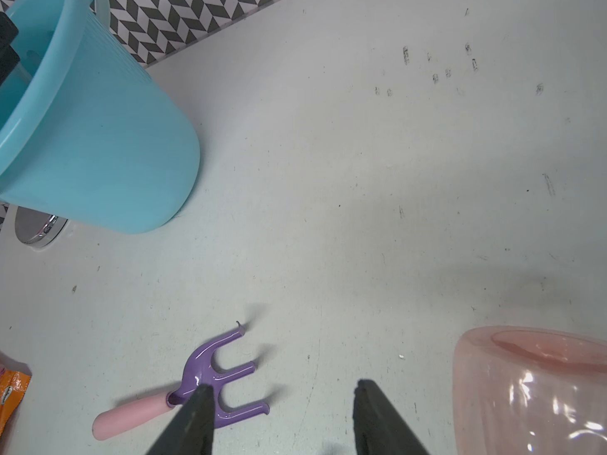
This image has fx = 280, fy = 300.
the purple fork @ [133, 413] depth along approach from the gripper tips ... 113 mm.
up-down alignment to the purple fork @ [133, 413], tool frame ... Down 194 mm.
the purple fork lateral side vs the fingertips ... Left.
